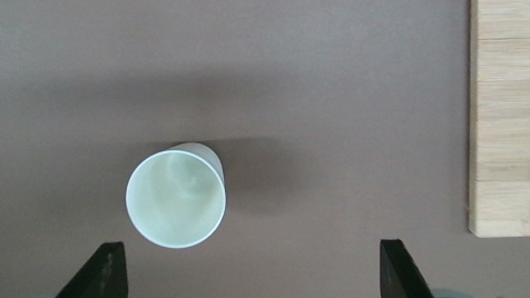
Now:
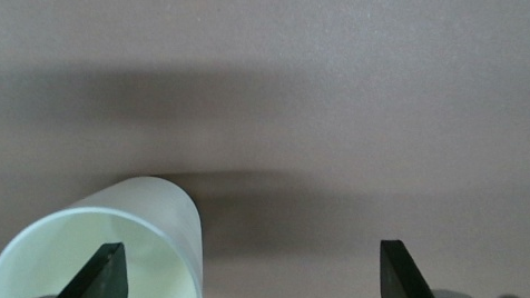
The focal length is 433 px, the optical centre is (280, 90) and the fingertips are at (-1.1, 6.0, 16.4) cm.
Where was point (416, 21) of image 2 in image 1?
[344, 46]
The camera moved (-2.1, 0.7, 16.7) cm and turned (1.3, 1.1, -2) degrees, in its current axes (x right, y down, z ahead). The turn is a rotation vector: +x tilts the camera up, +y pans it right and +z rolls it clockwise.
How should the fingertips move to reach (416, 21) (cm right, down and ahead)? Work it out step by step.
Match in image 1: (344, 46)
Lens distortion: small
Without the rotation = (344, 46) rotated by (-1.3, -1.1, 2) degrees = (337, 58)
Parallax in x = 337 - 416 = -79 px
Pixels from centre = 337 - 280 = 57 px
Depth = (focal length * move right - pixels from centre * move ahead) / parallax = (433 * (-2.1) - 57 * 16.7) / (-79) = (-909.3 - 951.9) / (-79) = -1861.2 / (-79) = 23.6 cm
Right of the camera = (x - centre x) * depth / focal length = (416 - 280) * 23.6 / 433 = 7.4 cm
Down from the camera = (y - centre y) * depth / focal length = (21 - 90) * 23.6 / 433 = -3.8 cm
From the fingertips = (right, down, depth) - fingertips = (7.4, -3.8, 23.6) - (-1.1, 6.0, 16.4) = (8.5, -9.8, 7.2) cm
Would the fingertips close on that exact spot? no
